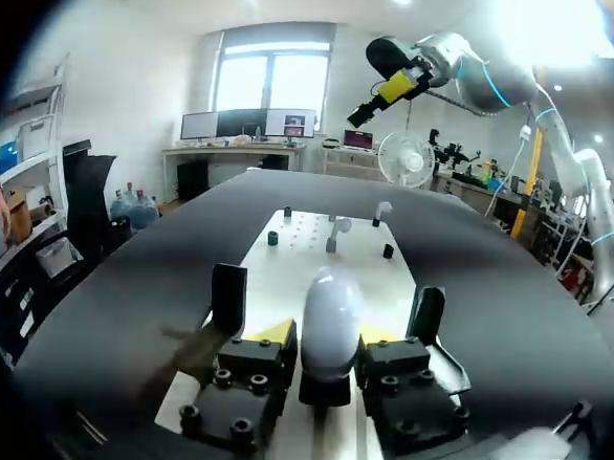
the earbud case at pixel (331, 309) camera depth: 8.2 cm
measured depth of the surface at (277, 180): 53.2 cm
the surface at (165, 210) z-depth: 230.7 cm
straight-line distance the earbud case at pixel (331, 309) to the surface at (277, 180): 48.3 cm
